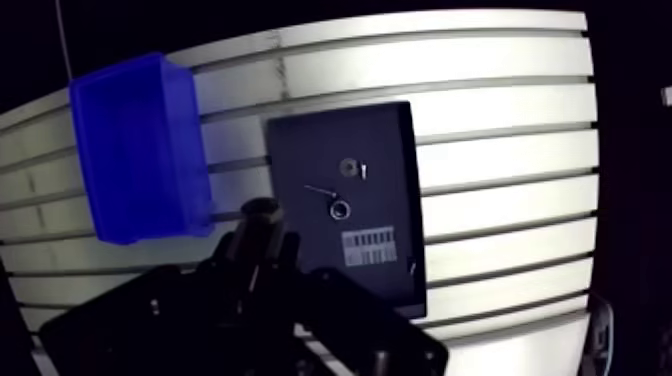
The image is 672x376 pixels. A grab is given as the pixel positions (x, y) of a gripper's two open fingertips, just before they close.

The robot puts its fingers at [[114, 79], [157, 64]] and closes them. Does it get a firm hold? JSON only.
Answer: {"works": false, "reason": "too_narrow"}

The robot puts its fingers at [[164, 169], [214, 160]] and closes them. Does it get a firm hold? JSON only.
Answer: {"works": true}

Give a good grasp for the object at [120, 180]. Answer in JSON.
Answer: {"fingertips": [[161, 124], [203, 108]]}

